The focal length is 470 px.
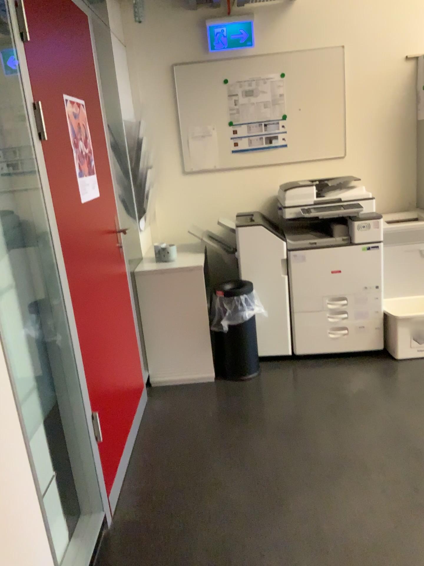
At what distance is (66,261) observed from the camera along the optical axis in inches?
68.1

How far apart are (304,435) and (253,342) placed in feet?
2.50

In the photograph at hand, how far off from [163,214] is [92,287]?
65.3 inches

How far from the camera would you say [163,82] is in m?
3.39

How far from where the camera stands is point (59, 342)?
5.46 feet

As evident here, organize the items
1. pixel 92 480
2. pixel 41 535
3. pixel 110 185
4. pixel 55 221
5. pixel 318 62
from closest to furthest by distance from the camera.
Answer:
pixel 41 535 < pixel 55 221 < pixel 92 480 < pixel 110 185 < pixel 318 62

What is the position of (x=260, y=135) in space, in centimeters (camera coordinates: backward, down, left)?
(-345, -103, -36)

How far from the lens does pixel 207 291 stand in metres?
3.29

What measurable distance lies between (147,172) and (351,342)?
1888 millimetres

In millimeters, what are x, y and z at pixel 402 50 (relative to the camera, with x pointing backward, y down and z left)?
(-3311, -1580, -1337)

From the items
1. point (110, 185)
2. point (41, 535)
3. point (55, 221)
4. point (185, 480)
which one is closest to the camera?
point (41, 535)

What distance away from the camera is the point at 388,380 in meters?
2.82

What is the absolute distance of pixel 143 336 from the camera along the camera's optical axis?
9.67 feet

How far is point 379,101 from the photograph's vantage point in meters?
3.39

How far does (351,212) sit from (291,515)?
1.91 meters

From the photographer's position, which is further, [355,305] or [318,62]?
[318,62]

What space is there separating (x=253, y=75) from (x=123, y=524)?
9.49 feet

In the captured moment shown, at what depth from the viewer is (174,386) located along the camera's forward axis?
3.01 m

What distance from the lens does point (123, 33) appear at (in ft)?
10.3

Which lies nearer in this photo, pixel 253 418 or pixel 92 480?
pixel 92 480

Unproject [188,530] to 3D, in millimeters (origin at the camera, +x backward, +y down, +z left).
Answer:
(-1849, 991, 91)

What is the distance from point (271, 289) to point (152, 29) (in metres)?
2.01

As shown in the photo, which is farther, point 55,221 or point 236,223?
point 236,223
